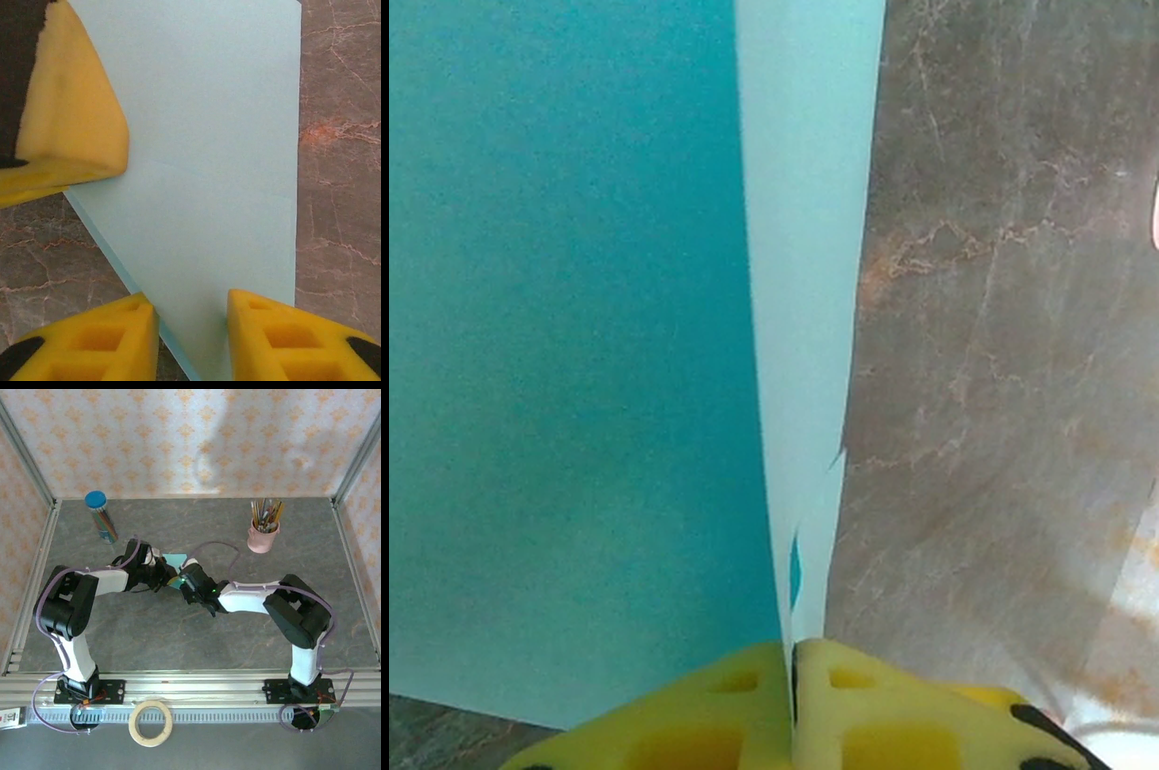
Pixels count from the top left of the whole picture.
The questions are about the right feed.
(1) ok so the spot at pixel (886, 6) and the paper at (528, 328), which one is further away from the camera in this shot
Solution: The spot at pixel (886, 6), it's more distant.
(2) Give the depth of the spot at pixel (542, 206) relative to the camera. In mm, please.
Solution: I'd say 73 mm.
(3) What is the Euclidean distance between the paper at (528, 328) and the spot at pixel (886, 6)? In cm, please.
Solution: About 9.1 cm, straight-line.
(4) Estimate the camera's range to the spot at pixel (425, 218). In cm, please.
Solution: 7.0 cm, roughly.
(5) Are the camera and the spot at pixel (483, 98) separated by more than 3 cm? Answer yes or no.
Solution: yes
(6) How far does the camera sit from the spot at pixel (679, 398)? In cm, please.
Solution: The camera is 8.5 cm from the spot at pixel (679, 398).
